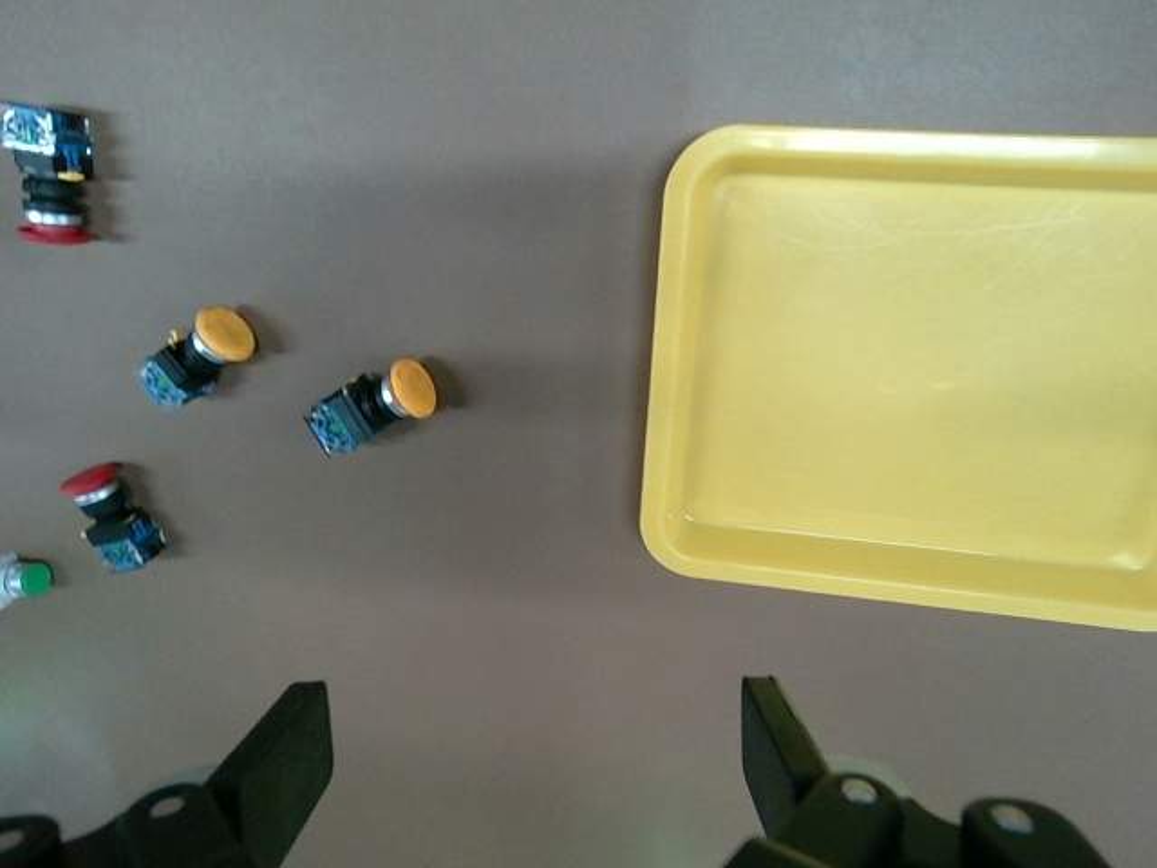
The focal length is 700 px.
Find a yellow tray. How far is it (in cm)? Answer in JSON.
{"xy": [903, 360], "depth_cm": 39.5}
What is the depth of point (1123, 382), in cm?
37.9
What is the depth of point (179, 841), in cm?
9.5
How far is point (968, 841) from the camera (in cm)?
9.6
